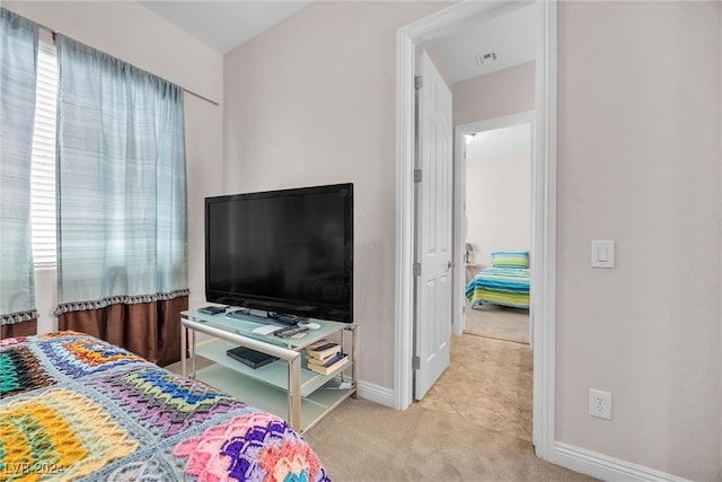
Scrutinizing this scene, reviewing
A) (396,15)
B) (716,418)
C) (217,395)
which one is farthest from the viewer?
(396,15)

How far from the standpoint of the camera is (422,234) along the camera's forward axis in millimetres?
1990

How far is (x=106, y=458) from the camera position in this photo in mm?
549

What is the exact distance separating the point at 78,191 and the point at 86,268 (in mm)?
505

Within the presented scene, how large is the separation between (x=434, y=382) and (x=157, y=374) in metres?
1.93

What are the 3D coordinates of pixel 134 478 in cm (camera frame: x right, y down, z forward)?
(-39, 41, 52)

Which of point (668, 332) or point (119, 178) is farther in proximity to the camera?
point (119, 178)

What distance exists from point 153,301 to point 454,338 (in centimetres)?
292

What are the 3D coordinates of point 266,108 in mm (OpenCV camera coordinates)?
(-800, -1121, 2564)

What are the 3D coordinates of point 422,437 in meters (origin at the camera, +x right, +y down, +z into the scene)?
(0.33, 1.07, 1.64)

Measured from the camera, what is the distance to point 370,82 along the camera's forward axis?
6.62 ft

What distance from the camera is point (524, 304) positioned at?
14.3 feet

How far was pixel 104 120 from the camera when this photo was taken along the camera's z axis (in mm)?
2090

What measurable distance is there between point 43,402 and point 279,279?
1245 millimetres

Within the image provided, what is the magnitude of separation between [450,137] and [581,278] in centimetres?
162

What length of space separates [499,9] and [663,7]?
69 centimetres

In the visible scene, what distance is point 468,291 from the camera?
16.2 ft

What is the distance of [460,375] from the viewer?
2.44 m

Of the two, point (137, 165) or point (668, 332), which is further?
point (137, 165)

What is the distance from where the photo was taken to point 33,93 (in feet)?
5.88

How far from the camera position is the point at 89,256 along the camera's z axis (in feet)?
6.61

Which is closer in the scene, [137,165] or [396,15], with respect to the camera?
[396,15]

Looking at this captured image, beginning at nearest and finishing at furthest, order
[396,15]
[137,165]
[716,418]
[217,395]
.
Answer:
[217,395]
[716,418]
[396,15]
[137,165]
